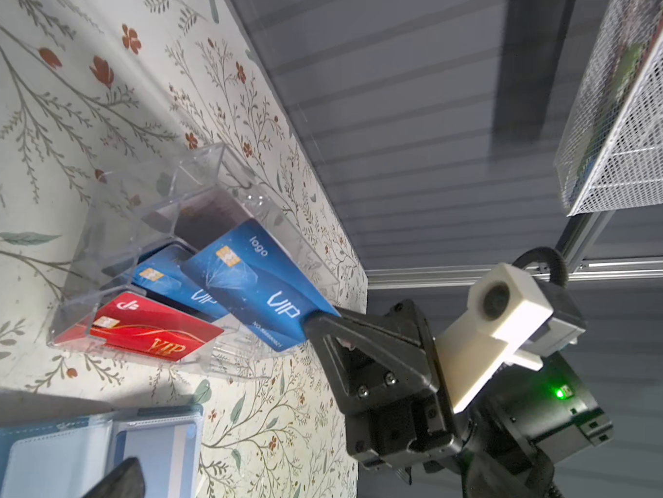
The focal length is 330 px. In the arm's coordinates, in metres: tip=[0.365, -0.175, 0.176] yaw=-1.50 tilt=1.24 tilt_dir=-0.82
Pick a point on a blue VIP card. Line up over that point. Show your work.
Blue VIP card: pixel (244, 269)
Spot straight below the gripper: (16, 432)
Error right in the picture ~ 0.050 m
Error up in the picture ~ 0.073 m
Picture right, in the arm's axes = (cos(yaw), sin(yaw)) = (cos(-1.50), sin(-1.50)) = (0.071, -0.997)
Picture up, in the arm's axes = (-sin(yaw), cos(yaw)) = (0.997, 0.071)
Move = error right * picture right + error up * picture up = 0.050 * (0.071, -0.997) + 0.073 * (0.997, 0.071) = (0.076, -0.045) m
Goal = tip + move = (0.365, -0.175) + (0.076, -0.045) = (0.441, -0.220) m
Distance to move = sqrt(0.076**2 + (-0.045)**2) = 0.088 m
Lined up already (within 0.02 m)? 0.088 >= 0.02, so no
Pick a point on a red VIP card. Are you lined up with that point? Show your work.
Red VIP card: pixel (137, 324)
Spot straight below the gripper: (16, 432)
Error right in the picture ~ 0.047 m
Error up in the picture ~ 0.048 m
Picture right, in the arm's axes = (cos(yaw), sin(yaw)) = (cos(-1.50), sin(-1.50)) = (0.071, -0.997)
Picture up, in the arm's axes = (-sin(yaw), cos(yaw)) = (0.997, 0.071)
Move = error right * picture right + error up * picture up = 0.047 * (0.071, -0.997) + 0.048 * (0.997, 0.071) = (0.051, -0.043) m
Goal = tip + move = (0.365, -0.175) + (0.051, -0.043) = (0.416, -0.218) m
Distance to move = sqrt(0.051**2 + (-0.043)**2) = 0.067 m
Lined up (within 0.02 m)? 0.067 >= 0.02, so no
